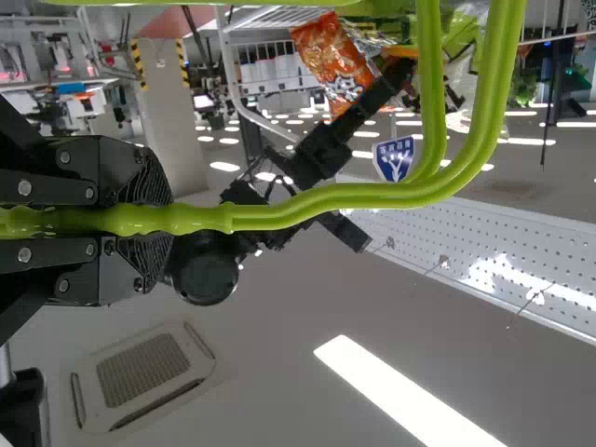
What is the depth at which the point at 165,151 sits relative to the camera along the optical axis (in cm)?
473.3

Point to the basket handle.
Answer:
(327, 206)

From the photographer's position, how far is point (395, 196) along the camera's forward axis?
15.1 centimetres
